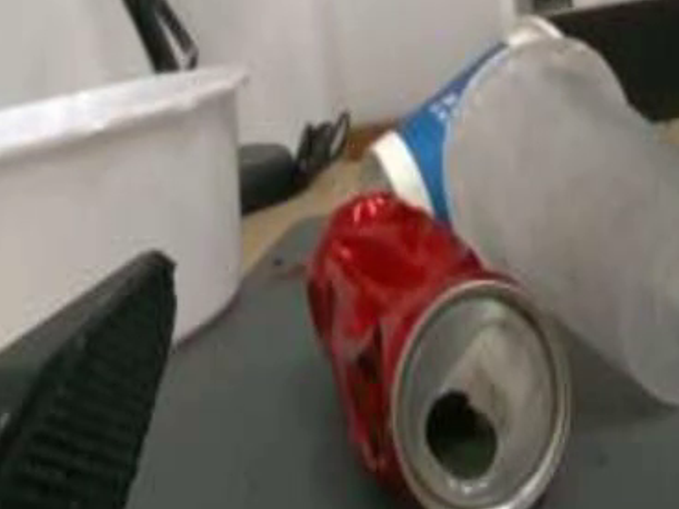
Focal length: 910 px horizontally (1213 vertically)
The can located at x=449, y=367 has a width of 6.2 cm.
